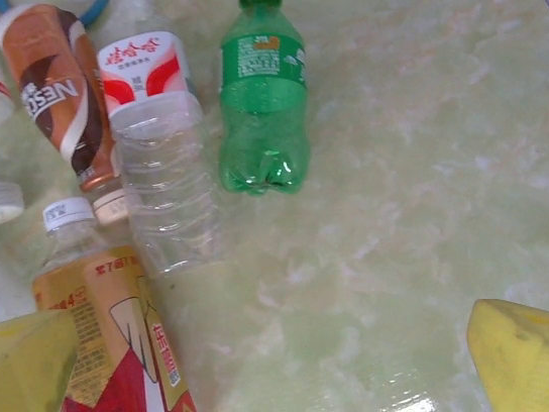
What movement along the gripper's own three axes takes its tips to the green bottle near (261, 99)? Left 0.3 cm, up 0.8 cm and forward 17.6 cm
